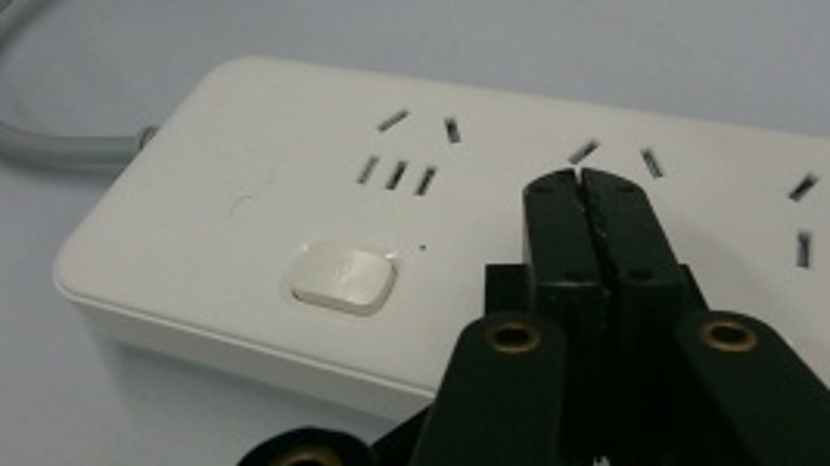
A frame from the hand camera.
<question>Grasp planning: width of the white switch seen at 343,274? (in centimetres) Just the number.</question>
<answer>1</answer>
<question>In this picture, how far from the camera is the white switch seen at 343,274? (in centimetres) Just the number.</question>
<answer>12</answer>
